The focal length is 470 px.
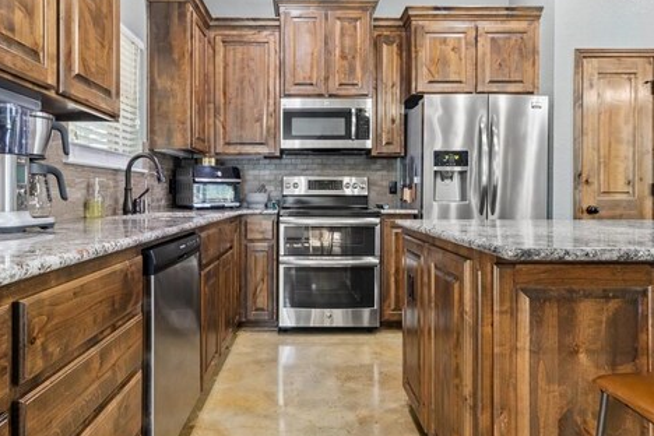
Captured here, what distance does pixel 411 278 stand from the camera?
7.02 ft

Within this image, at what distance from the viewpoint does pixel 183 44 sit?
11.1 ft

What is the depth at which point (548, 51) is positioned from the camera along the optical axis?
3.81 meters

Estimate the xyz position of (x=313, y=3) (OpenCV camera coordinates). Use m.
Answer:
(-0.11, -1.73, 3.77)

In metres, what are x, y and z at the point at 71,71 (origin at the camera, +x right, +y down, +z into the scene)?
(-0.87, -0.50, 1.54)

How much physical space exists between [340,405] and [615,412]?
1.34 meters

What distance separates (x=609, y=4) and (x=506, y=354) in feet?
11.9

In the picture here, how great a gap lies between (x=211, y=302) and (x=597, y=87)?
11.0ft

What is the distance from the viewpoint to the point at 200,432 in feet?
6.75

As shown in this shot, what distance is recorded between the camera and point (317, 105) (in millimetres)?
3873

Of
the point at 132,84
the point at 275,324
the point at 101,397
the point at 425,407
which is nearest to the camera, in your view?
the point at 101,397

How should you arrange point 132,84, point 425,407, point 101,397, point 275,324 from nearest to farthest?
1. point 101,397
2. point 425,407
3. point 132,84
4. point 275,324

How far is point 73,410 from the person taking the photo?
971 mm

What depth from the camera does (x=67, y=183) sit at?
7.11 ft

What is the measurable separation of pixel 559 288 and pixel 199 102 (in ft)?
10.0

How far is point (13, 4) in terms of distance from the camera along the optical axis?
1219 millimetres

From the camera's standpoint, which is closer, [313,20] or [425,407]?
[425,407]

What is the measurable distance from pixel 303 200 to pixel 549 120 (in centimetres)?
206

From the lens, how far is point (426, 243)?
1.86 metres

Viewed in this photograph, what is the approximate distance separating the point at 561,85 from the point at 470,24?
0.86 m

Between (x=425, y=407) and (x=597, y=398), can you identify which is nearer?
(x=597, y=398)

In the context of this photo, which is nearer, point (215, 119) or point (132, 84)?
point (132, 84)

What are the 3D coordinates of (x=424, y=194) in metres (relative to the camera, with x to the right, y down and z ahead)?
(0.74, -0.18, 3.68)
